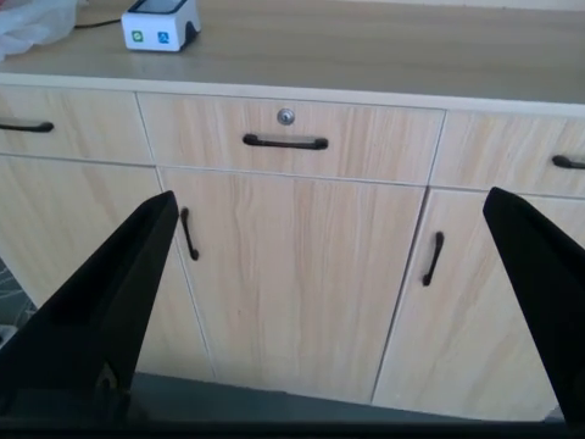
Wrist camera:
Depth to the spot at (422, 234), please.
The spot at (422, 234) sits about 25.3 inches away.
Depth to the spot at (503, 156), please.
The spot at (503, 156) sits about 21.5 inches away.
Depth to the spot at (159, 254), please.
The spot at (159, 254) sits about 4.2 inches away.
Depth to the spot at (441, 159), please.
The spot at (441, 159) sits about 21.9 inches away.
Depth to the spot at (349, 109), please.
The spot at (349, 109) sits about 20.2 inches away.
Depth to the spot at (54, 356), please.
The spot at (54, 356) sits about 2.7 inches away.
